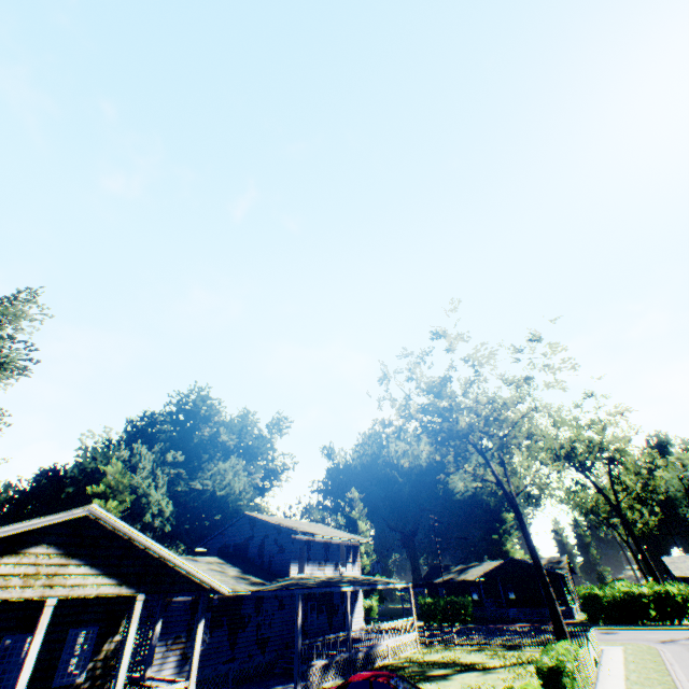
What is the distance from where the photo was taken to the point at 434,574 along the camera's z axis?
56406 mm

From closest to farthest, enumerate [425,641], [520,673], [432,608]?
1. [520,673]
2. [425,641]
3. [432,608]

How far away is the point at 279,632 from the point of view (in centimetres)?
2331

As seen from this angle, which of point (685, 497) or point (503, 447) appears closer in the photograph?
point (503, 447)

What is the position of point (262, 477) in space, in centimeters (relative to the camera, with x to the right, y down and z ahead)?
(-1074, 1733, 4491)

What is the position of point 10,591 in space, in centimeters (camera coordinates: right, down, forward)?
(-845, 625, 871)

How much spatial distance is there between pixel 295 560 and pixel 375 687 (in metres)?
15.8

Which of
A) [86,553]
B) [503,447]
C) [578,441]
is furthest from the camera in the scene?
[578,441]

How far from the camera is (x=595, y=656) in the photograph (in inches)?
803

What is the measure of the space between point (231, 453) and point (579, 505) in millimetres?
61648

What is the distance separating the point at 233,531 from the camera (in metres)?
30.9

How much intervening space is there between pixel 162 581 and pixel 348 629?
15706 millimetres

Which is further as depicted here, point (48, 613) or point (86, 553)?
point (86, 553)

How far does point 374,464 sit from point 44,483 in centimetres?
5776

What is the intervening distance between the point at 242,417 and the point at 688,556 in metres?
65.5

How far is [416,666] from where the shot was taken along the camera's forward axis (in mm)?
21953

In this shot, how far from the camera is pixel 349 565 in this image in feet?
106

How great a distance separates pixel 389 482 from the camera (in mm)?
75500

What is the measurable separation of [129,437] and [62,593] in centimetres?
3989

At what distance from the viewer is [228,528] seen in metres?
31.3

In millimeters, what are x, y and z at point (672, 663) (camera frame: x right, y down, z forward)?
(18303, 17822, 19234)

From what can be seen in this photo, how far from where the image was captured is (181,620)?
18.5m

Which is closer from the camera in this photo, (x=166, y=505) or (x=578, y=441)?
(x=166, y=505)
